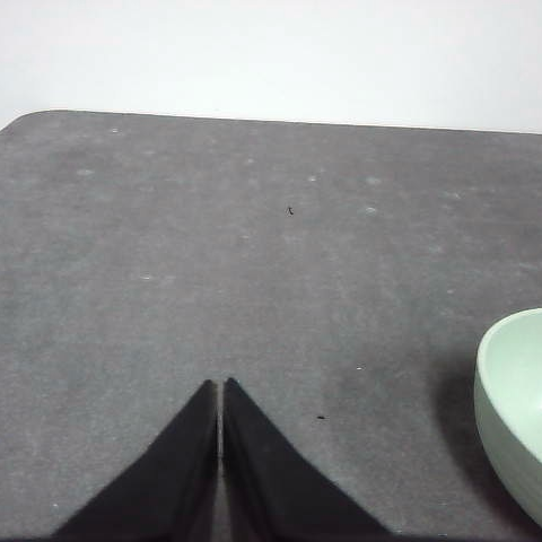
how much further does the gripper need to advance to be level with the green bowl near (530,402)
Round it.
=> 0.12 m
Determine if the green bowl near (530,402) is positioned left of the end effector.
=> nope
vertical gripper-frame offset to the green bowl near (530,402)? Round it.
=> down: 0.09 m
